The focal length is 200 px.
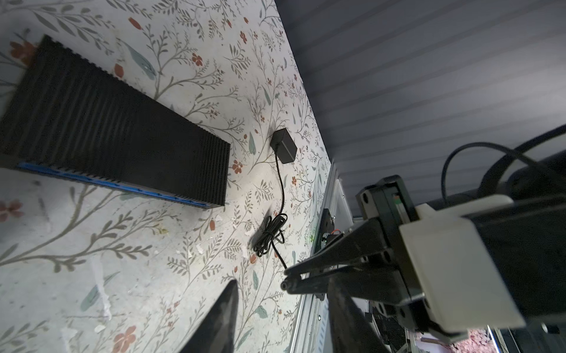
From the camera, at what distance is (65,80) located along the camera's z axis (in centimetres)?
11.5

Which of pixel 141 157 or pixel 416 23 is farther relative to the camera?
pixel 416 23

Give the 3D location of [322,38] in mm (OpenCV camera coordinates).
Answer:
(99, -327, 503)

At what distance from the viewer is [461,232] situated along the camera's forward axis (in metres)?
0.07

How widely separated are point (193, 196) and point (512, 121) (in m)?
0.71

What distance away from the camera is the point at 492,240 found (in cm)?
6.2

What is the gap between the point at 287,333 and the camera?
0.31m

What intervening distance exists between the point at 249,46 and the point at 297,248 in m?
0.34

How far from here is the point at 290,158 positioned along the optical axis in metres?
0.37

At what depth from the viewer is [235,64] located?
295 mm

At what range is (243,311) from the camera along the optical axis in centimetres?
23.6

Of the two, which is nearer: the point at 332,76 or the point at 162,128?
the point at 162,128

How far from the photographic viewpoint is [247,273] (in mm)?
250

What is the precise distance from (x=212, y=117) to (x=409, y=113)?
1.729 ft

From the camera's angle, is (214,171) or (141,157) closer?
(141,157)

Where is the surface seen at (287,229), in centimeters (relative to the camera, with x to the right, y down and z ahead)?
(0.8, 8.8, 35.3)
